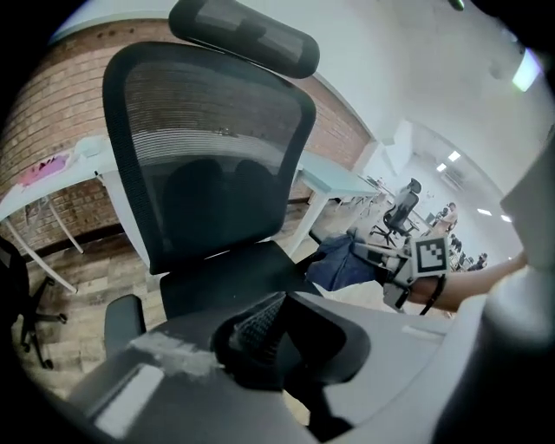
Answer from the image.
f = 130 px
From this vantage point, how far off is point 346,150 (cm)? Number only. 167.8
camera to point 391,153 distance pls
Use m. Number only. 2.218
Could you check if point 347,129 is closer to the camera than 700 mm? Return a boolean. False
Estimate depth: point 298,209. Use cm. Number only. 181.0
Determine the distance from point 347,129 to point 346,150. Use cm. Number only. 35.5
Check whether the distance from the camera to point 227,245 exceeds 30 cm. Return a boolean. True
